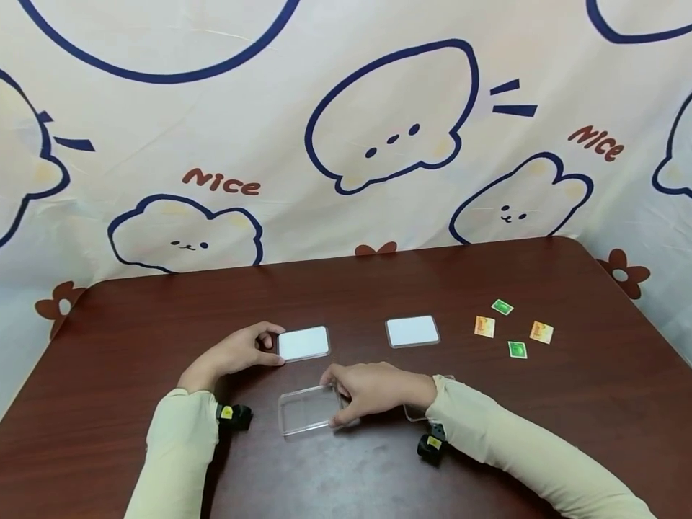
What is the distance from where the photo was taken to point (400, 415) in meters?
0.468

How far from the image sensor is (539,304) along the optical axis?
1.917ft

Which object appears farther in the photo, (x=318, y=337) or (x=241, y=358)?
(x=318, y=337)

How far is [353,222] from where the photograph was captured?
25.33 inches

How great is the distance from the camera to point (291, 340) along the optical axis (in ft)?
1.839

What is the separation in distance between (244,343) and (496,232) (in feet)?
1.725

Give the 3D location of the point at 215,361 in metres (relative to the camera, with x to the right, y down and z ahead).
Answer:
(-0.166, 0.144, 0.451)

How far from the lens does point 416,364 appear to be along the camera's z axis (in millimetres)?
530

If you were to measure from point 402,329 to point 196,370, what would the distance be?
0.302 m

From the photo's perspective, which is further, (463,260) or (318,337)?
(463,260)

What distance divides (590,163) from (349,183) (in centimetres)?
42.0

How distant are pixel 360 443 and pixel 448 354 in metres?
0.193

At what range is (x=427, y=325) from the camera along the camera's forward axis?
0.562 m

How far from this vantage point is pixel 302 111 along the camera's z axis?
43.3 centimetres

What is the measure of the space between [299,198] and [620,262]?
62.3cm

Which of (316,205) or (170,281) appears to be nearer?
(316,205)

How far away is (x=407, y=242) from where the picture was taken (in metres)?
0.701

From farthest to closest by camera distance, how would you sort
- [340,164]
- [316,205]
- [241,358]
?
[316,205]
[340,164]
[241,358]

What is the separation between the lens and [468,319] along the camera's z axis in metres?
0.574

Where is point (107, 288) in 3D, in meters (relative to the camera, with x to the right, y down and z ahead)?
(-0.455, 0.062, 0.689)

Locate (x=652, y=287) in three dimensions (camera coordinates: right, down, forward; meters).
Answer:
(0.544, 0.056, 0.578)

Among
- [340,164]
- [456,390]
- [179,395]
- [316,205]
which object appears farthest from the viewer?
[316,205]

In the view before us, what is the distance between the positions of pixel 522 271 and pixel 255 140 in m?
0.550
